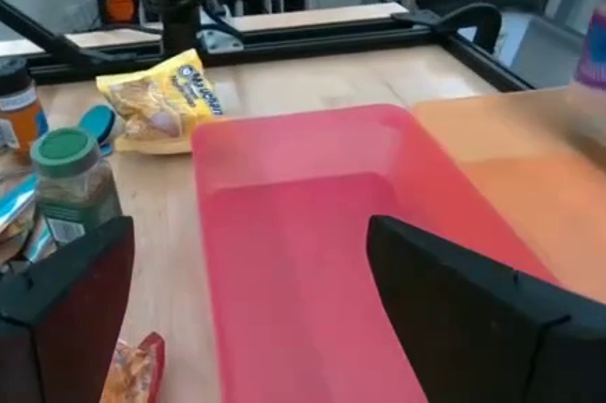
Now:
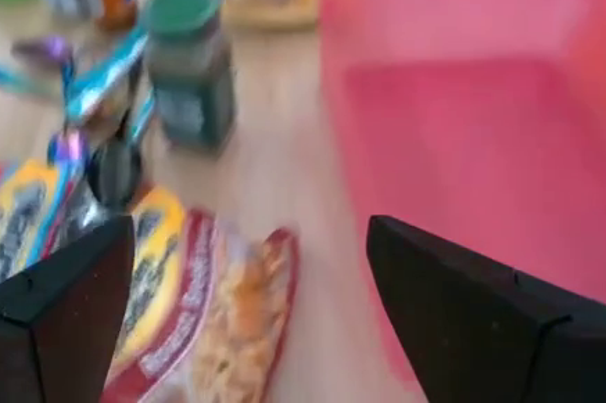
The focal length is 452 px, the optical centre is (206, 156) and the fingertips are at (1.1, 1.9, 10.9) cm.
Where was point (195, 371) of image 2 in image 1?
out of view
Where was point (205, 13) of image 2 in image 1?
[84, 150]
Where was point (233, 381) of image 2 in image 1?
out of view
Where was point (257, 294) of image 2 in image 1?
[120, 396]
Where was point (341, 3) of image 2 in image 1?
[210, 137]
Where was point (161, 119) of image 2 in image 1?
[54, 240]
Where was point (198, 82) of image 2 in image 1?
[81, 207]
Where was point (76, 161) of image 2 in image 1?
out of view
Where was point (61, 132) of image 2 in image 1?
out of view
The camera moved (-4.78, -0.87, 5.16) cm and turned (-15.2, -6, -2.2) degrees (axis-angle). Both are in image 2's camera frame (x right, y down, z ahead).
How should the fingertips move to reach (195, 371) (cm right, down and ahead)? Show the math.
Match in image 1: out of view, so can't triangulate
Depth ~ 19.5 cm
Right of the camera = (x - centre x) * depth / focal length = (195 - 206) * 19.5 / 452 = -0.5 cm
Down from the camera = (y - centre y) * depth / focal length = (371 - 156) * 19.5 / 452 = 9.3 cm
From the fingertips = (right, down, depth) - fingertips = (-0.5, 9.3, 19.5) - (1.1, 1.9, 10.9) = (-1.6, 7.4, 8.6) cm
If I closed now, would that point be between the fingertips? no
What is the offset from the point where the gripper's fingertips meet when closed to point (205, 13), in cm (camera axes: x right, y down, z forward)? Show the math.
Match in image 1: (84, 150)
Lens distortion: small
With the camera's turn undone = (84, 150) rotated by (15.2, 6, 2.2) degrees = (133, 24)
Disparity in x = 133 - 205 = -72 px
Pixels from centre = 133 - 206 = -73 px
Depth = (focal length * move right - pixels from centre * move ahead) / disparity = (452 * (-4.78) - (-73) * 5.16) / (-72) = (-2160.56 - (-376.68)) / (-72) = -1783.88 / (-72) = 24.8 cm
Right of the camera = (x - centre x) * depth / focal length = (205 - 206) * 24.8 / 452 = -0.1 cm
Down from the camera = (y - centre y) * depth / focal length = (13 - 156) * 24.8 / 452 = -7.8 cm
From the fingertips = (right, down, depth) - fingertips = (-0.1, -7.8, 24.8) - (1.1, 1.9, 10.9) = (-1.2, -9.7, 13.9) cm
If I closed now, would that point be between the fingertips? no
